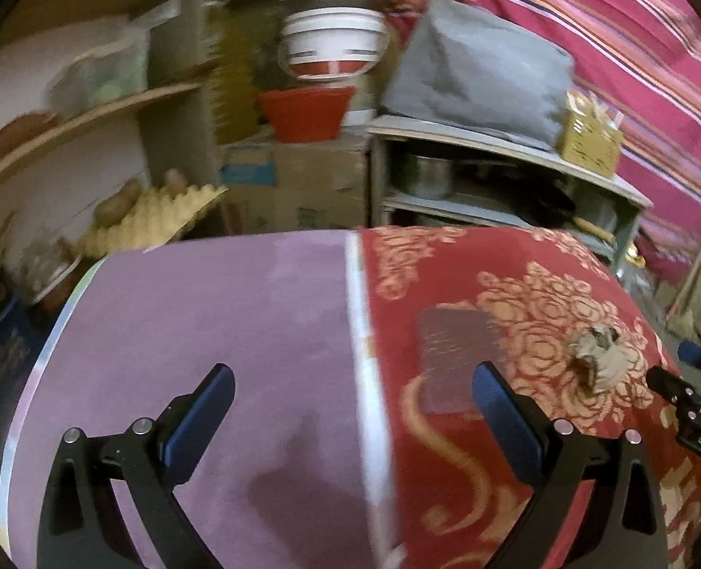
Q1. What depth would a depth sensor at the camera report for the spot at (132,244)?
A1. 43.1 cm

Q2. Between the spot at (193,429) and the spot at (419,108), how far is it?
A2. 85.4 cm

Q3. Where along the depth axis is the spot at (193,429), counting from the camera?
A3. 7.1 cm

